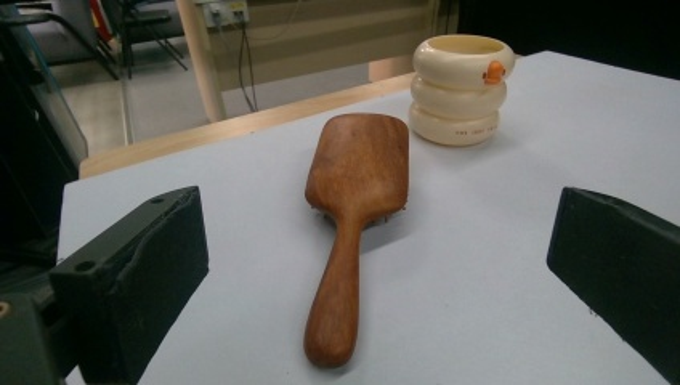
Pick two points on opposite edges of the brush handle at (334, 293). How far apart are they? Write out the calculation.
Physical size ~ 2.6 cm
Edge pixels: (316, 292), (358, 295)
Size in pixels = sqrt((358 - 316)**2 + (295 - 292)**2) = 42 px
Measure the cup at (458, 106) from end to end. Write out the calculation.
Physical size ~ 12.8 cm
Edge pixels: (455, 145), (466, 35)
Size in pixels = sqrt((466 - 455)**2 + (145 - 35)**2) = 111 px
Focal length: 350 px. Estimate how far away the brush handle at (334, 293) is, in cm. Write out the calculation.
Distance from the camera = focal length * physical size / size in pixels = 350 * 2.6 / 42 = 21.7 cm
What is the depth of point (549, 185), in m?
0.331
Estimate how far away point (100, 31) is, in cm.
312.3
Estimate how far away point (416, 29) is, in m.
1.774
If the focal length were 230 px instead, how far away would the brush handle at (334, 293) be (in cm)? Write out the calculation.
Distance from the camera = focal length * physical size / size in pixels = 230 * 2.6 / 42 = 14.2 cm
